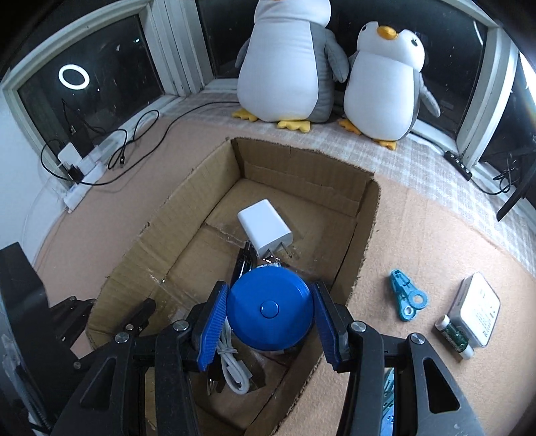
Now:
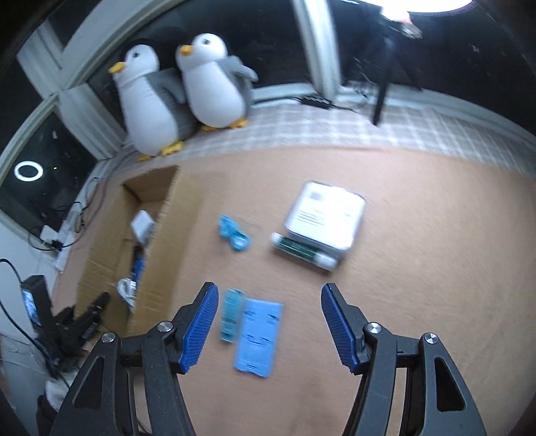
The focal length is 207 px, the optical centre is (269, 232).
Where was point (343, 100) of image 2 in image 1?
[477, 177]
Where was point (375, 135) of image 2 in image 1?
[498, 232]
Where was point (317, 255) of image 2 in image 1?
[467, 346]
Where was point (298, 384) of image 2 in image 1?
out of view
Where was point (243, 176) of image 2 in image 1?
[408, 221]
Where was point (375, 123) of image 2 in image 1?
[499, 219]
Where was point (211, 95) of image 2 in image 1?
[388, 98]
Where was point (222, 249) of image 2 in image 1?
[384, 311]
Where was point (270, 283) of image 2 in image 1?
hidden
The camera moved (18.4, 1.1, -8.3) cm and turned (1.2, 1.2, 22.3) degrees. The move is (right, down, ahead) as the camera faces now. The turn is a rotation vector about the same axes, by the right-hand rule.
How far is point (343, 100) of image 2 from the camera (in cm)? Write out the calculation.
In image 1: (477, 177)
Lens distortion: too large to triangulate
Depth by eye ≈ 33.0 cm
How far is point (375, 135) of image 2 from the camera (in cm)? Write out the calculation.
In image 1: (498, 232)
Lens distortion: too large to triangulate
Depth by eye ≈ 27.1 cm
